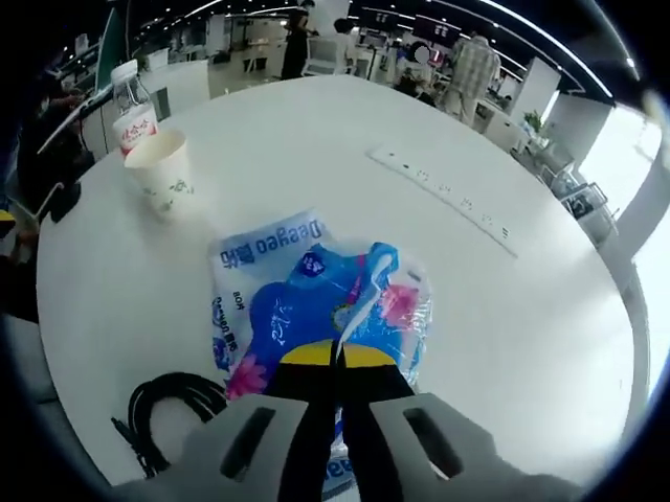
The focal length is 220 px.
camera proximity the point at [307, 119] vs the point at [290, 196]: The point at [290, 196]
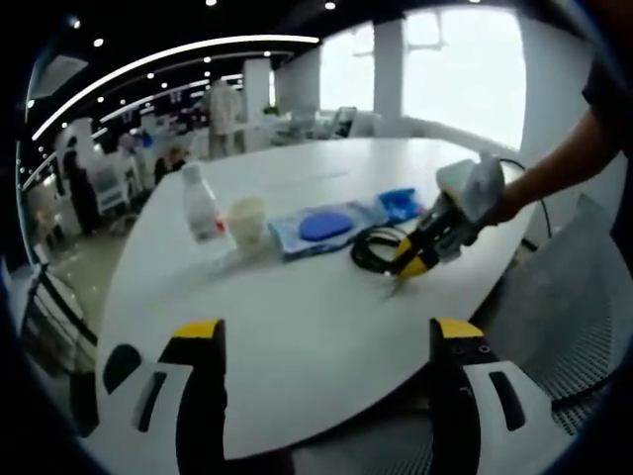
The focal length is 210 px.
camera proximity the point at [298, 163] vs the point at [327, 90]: The point at [298, 163]
